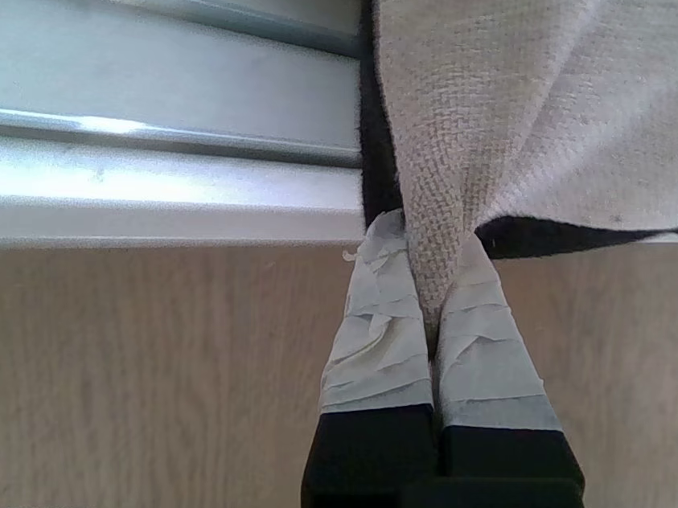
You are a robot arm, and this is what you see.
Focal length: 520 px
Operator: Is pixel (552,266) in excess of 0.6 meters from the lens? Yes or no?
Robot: no
